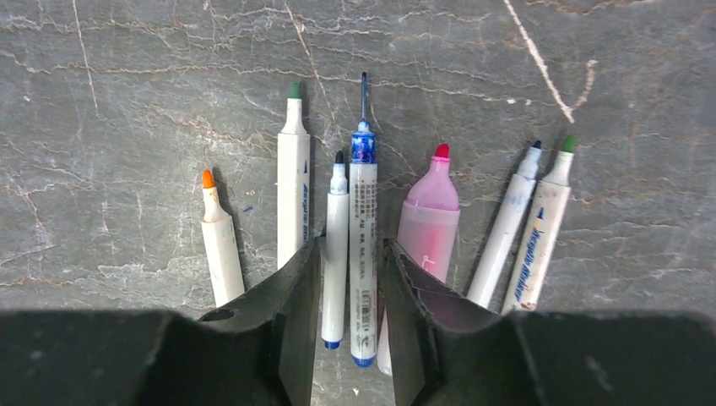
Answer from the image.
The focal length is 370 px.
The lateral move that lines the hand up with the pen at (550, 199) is 8.1 centimetres right.
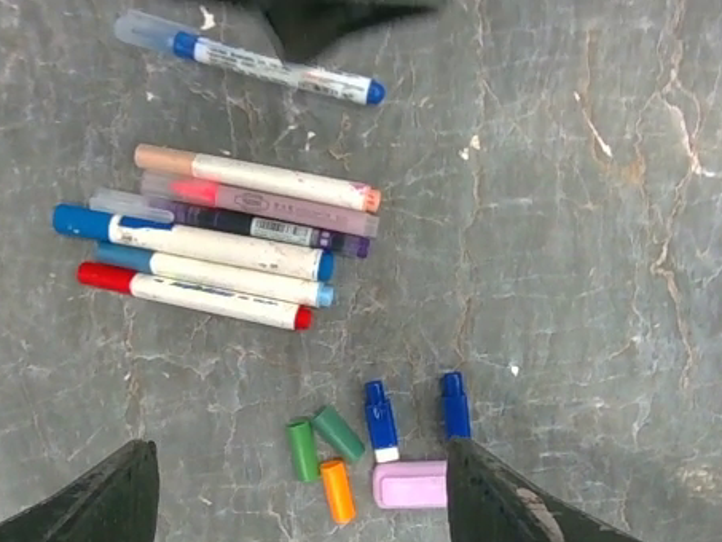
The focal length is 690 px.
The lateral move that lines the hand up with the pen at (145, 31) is 7.7 centimetres left.
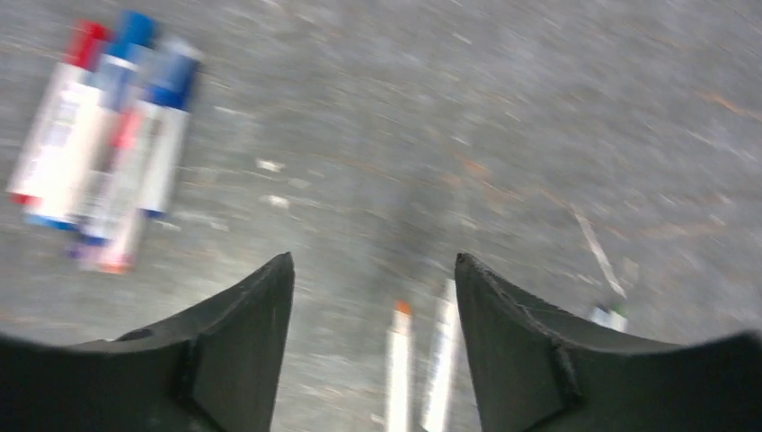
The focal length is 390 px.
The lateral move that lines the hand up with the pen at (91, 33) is 18.1 centimetres left.
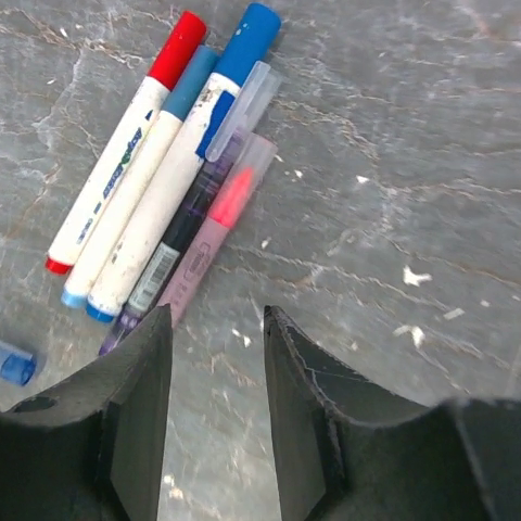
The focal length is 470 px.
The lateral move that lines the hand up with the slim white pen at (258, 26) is 1.5 centimetres right.
